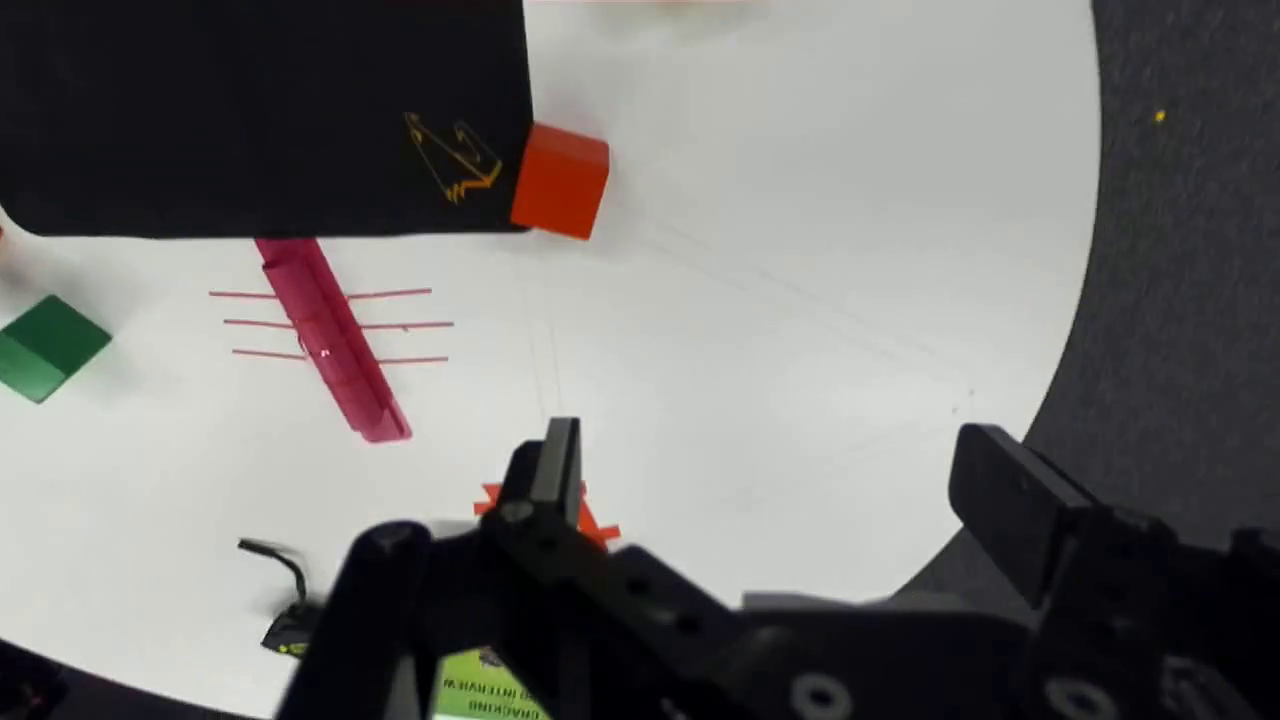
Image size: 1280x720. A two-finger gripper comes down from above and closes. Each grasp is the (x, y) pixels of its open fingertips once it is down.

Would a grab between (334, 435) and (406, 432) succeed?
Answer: No

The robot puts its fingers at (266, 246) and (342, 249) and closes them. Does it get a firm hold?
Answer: No

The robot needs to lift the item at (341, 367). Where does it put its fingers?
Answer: [[285, 331], [362, 320]]

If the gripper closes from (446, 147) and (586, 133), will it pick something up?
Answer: No

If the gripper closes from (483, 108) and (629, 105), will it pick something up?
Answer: No

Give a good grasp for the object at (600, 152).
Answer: [[506, 162], [618, 191]]

